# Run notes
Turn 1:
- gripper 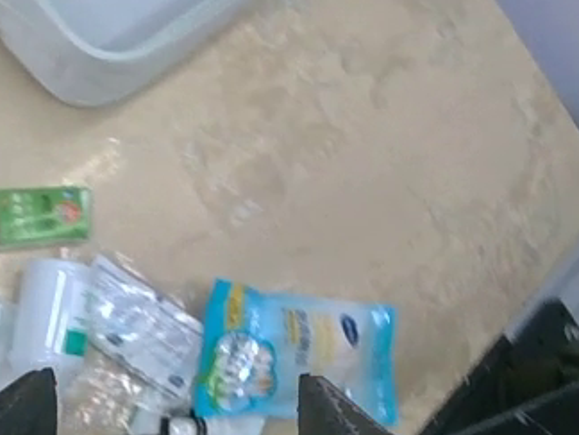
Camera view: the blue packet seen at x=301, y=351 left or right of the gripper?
Right

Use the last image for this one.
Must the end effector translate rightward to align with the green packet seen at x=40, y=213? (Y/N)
N

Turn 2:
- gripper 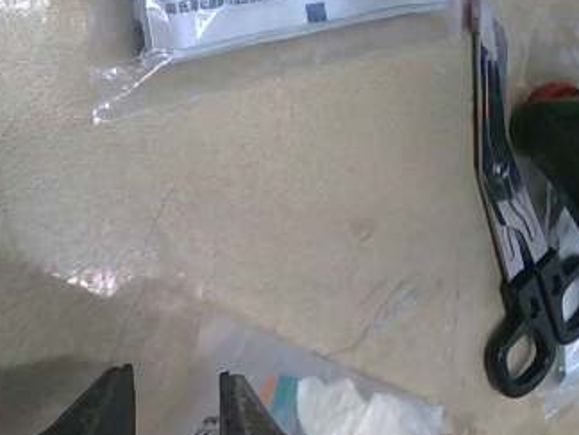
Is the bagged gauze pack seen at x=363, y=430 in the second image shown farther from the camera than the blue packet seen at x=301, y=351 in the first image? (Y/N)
N

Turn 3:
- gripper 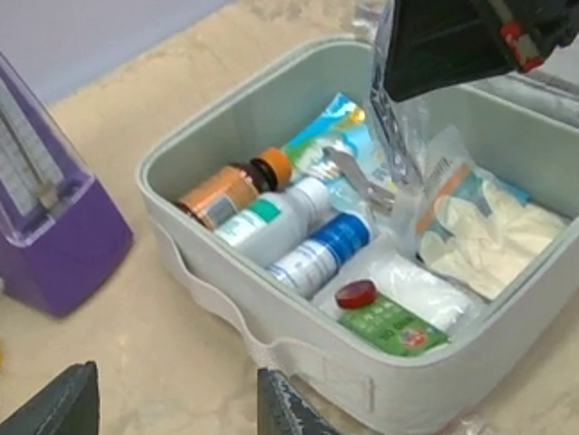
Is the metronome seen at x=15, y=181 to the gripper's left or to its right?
Left

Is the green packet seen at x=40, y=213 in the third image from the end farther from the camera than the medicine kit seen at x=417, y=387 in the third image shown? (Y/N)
Y

